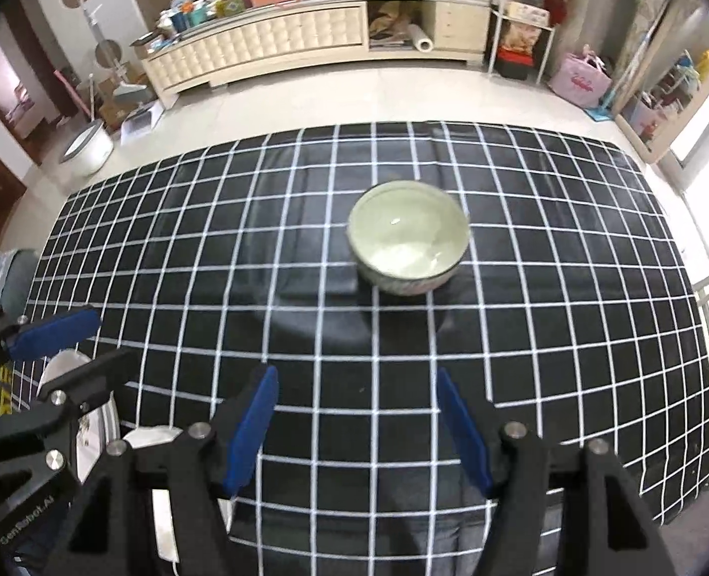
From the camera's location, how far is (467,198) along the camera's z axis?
0.331 m

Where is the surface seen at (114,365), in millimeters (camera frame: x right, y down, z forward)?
(-105, 34, 101)

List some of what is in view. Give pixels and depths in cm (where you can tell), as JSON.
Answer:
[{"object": "patterned bowl", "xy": [408, 237], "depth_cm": 30.5}, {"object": "white round tub", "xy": [87, 147]}, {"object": "plain white bowl", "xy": [162, 511]}, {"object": "long cream cabinet", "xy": [275, 41], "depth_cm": 108.5}, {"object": "decorated white plate", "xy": [97, 423]}]

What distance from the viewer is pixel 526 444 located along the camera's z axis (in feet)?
0.216

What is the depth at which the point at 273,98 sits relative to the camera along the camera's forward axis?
1188mm

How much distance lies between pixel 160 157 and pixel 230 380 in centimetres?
134.1

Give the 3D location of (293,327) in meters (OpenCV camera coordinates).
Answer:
(-0.057, 0.037, 0.286)

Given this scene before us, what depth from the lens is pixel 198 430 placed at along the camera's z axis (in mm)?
73

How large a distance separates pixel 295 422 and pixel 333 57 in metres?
1.568

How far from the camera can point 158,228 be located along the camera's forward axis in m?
0.357

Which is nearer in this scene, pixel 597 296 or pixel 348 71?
pixel 597 296

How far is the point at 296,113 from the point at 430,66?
2.446 ft

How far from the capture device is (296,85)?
1219mm

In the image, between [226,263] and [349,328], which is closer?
[349,328]

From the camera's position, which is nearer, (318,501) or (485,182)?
(318,501)

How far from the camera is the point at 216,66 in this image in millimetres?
1148

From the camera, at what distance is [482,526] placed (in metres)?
0.194

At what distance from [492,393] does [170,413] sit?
12.45 inches
